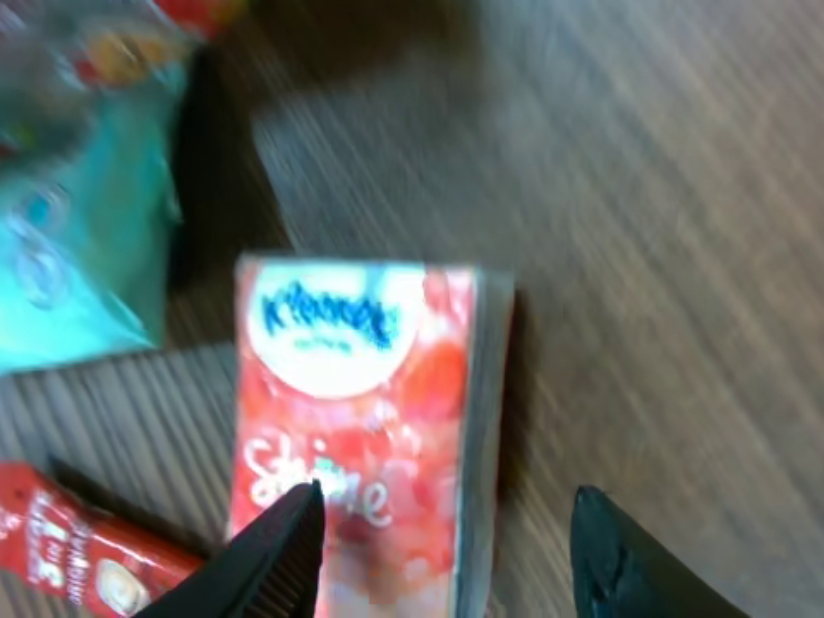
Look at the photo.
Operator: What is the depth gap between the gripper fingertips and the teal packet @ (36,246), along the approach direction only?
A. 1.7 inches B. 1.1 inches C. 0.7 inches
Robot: A. 1.7 inches
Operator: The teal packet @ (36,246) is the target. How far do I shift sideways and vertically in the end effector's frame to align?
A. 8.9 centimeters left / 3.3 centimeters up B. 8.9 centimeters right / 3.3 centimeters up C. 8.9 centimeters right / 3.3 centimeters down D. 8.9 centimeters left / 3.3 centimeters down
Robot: A. 8.9 centimeters left / 3.3 centimeters up
